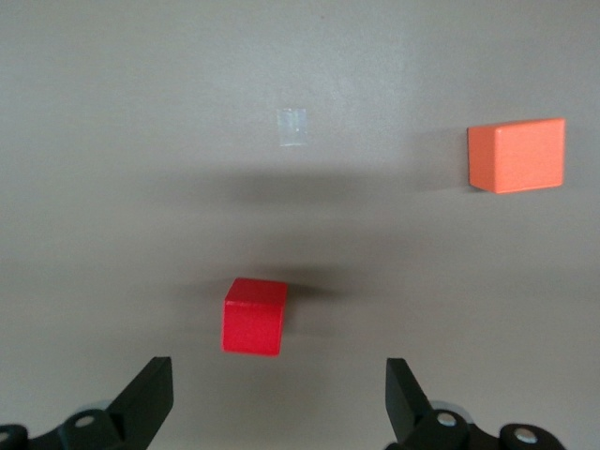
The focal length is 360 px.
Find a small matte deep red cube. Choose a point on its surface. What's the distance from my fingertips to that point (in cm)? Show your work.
Where the fingertips would meet: pixel (280, 366), depth ≈ 16.4 cm
Small matte deep red cube: pixel (255, 317), depth ≈ 29.7 cm
Forward = object depth - fingertip depth = 29.7 - 16.4 = 13.3 cm
Right of the fingertips ≈ -2.8 cm
Down from the fingertips ≈ 1.0 cm
Straight-line distance = sqrt(forward^2 + right^2 + down^2) = sqrt(13.3^2 + (-2.8)^2 + 1.0^2) = 13.6 cm
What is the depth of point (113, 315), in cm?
35.3
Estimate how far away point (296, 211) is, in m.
0.32
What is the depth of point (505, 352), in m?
0.36
